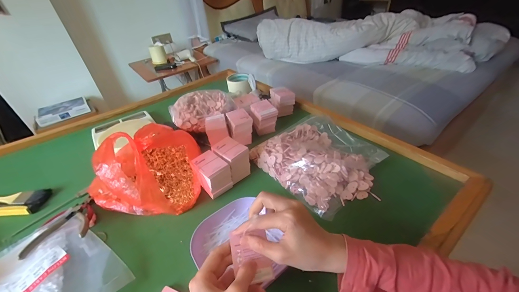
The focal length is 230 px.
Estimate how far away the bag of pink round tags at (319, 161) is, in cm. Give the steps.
Edge pixels: (289, 126), (380, 200)
Real size ≈ 24.8 cm
Size in the image = √((380 − 289)² + (200 − 126)²) = 117 px
Depth = focal length × real size ÷ size in the image = 230 × 24.8 ÷ 117 = 48.8 cm
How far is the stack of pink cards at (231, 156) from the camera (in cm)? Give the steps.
Edge pixels: (223, 139), (247, 176)
Real size ≈ 9.5 cm
Size in the image = √((247 − 223)² + (176 − 139)²) = 44 px
Depth = focal length × real size ÷ size in the image = 230 × 9.5 ÷ 44 = 49.7 cm
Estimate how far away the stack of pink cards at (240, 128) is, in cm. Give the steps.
Edge pixels: (242, 108), (242, 144)
Real size ≈ 9.2 cm
Size in the image = 144 − 108 = 36 px
Depth = focal length × real size ÷ size in the image = 230 × 9.2 ÷ 36 = 58.8 cm
